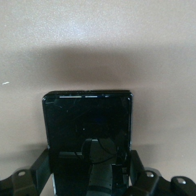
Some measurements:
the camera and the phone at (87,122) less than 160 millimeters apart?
Yes

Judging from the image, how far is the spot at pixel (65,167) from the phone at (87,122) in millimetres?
47 millimeters

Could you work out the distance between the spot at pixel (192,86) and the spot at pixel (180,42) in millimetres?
38 millimeters

